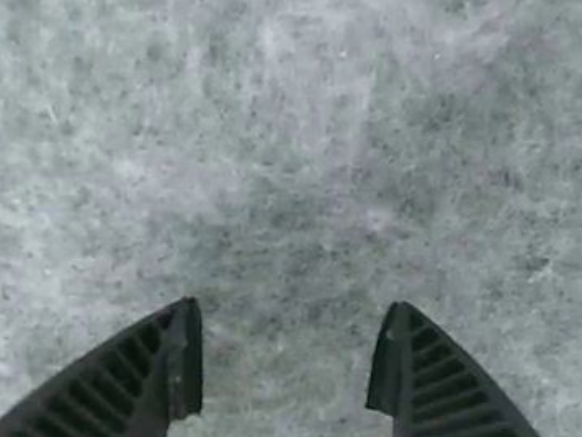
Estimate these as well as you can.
Distance between the point at x=404, y=138 and the grey carpeted worktop at x=203, y=59 please
Roughly is fine.
Answer:
~4 centimetres
From where this photo was taken, how far away is the grey carpeted worktop at x=203, y=59? Roughly is fine.
Answer:
~14 centimetres
Using depth, how far is the point at x=566, y=342 from the point at x=481, y=339? Roughly is fine.
Answer:
~2 centimetres
Please compute the straight-line distance between the point at x=36, y=205 and the point at x=13, y=311. Roughly is fine.
Answer:
~2 centimetres
